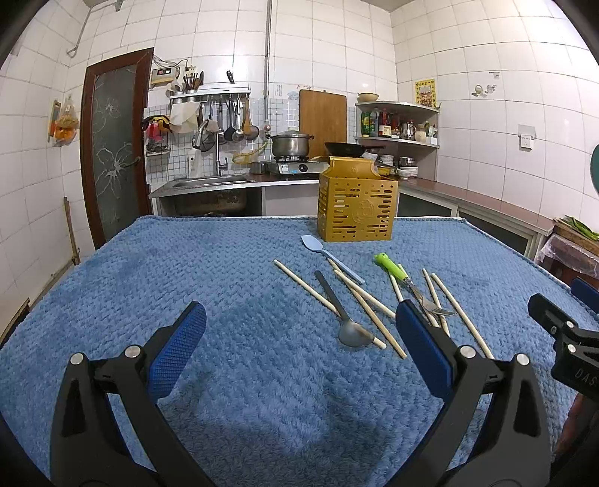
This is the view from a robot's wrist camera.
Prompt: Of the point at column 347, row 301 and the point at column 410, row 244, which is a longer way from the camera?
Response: My answer is the point at column 410, row 244.

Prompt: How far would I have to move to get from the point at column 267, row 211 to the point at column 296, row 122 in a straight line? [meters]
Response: My estimate is 0.87 m.

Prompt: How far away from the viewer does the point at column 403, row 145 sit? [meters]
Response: It's about 1.95 m away.

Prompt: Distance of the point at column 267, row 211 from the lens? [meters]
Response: 1.30 m from the camera.

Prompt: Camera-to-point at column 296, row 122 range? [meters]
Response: Roughly 1.68 m from the viewpoint.

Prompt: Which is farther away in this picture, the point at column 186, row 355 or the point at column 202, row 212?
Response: The point at column 202, row 212 is further.

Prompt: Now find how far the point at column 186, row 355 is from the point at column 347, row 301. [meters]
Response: Looks like 0.23 m.

